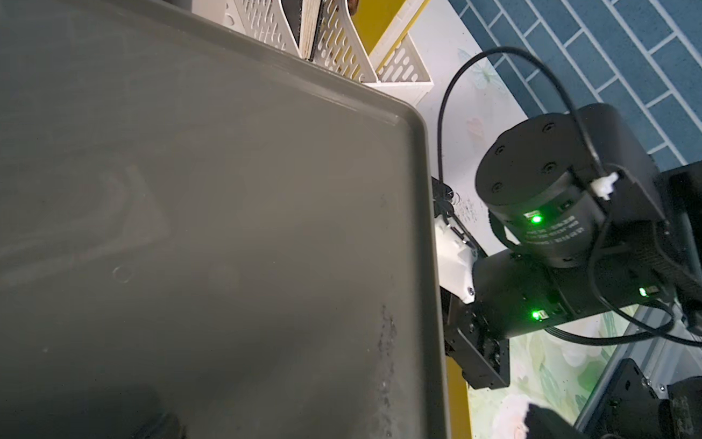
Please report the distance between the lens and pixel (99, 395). 0.095 meters
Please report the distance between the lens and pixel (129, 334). 0.102 meters
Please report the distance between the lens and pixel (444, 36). 0.643 meters
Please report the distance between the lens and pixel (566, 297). 0.216 meters
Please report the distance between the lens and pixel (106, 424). 0.094 meters
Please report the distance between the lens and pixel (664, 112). 0.560 meters
